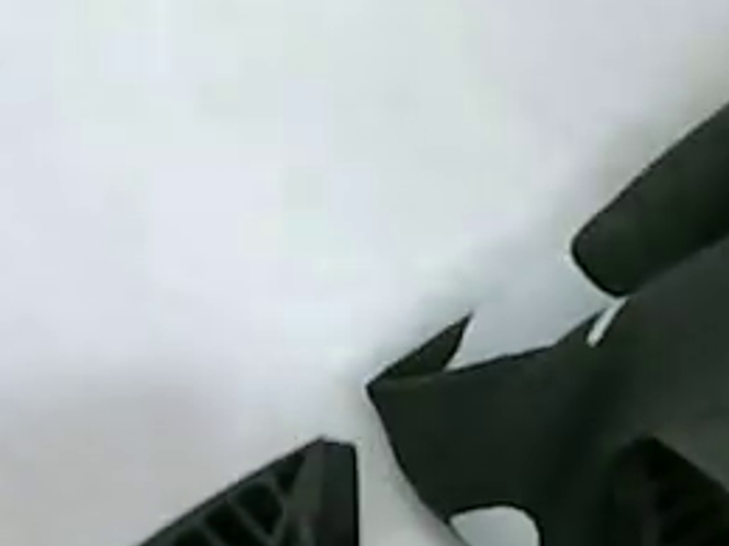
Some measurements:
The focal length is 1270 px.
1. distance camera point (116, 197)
Measured from the camera, point (116, 197) is 13.5 centimetres away.
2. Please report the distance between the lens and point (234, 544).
The estimated depth of point (234, 544) from the camera is 11.7 centimetres.
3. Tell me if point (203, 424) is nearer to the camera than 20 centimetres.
yep
